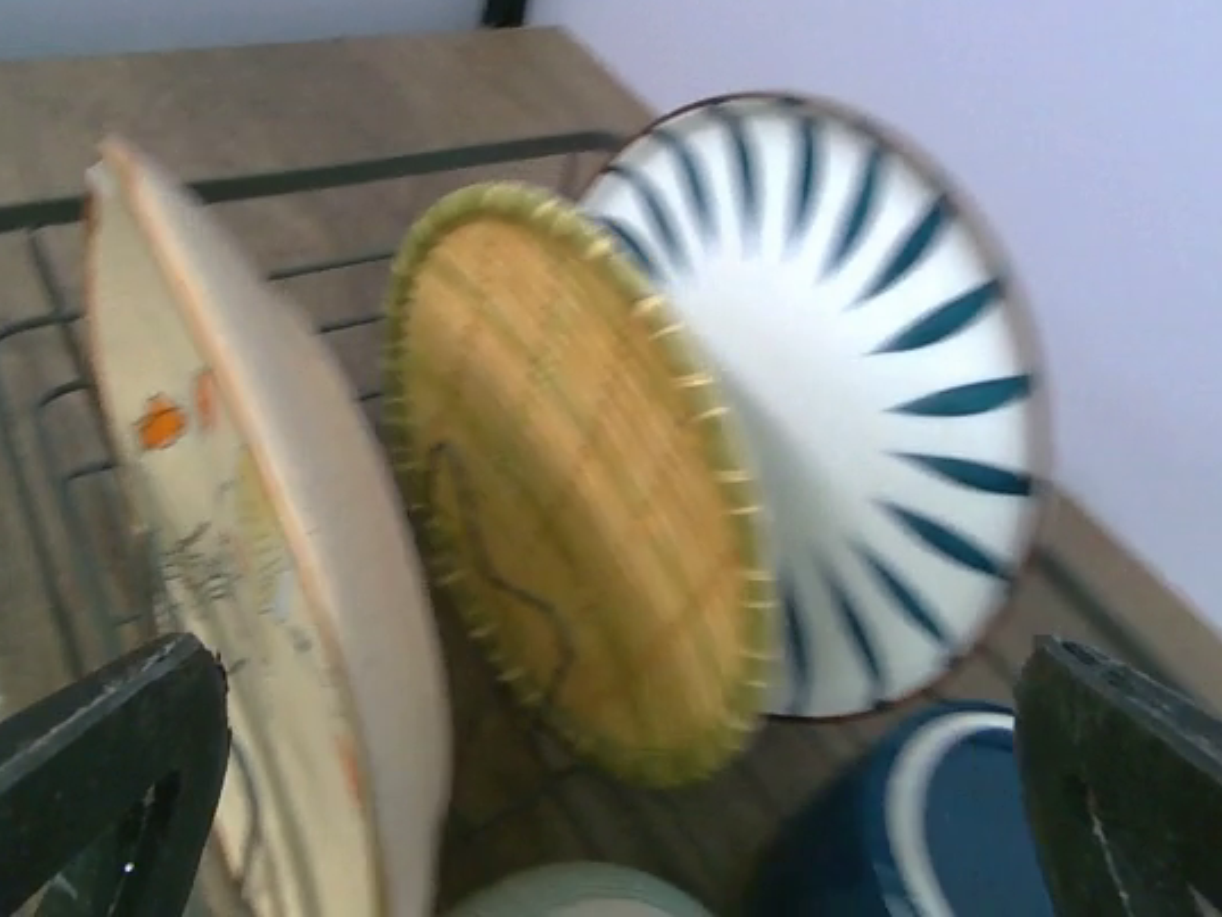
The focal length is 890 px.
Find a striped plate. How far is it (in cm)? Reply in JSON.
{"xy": [843, 285], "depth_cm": 26.7}
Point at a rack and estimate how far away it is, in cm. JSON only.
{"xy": [48, 551], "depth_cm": 30.4}
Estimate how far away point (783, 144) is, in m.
0.275
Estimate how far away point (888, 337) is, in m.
0.258
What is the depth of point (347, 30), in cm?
66.7
